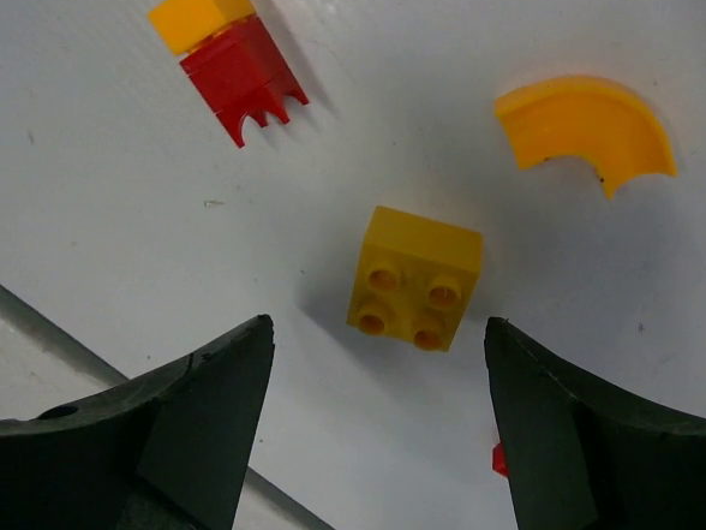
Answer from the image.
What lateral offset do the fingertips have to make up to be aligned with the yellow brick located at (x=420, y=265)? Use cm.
Right by 1.2 cm

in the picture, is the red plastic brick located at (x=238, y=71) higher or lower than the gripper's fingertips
Higher

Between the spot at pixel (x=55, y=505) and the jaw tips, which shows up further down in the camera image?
The spot at pixel (x=55, y=505)

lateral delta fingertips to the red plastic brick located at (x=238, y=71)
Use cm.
Left by 3.0 cm

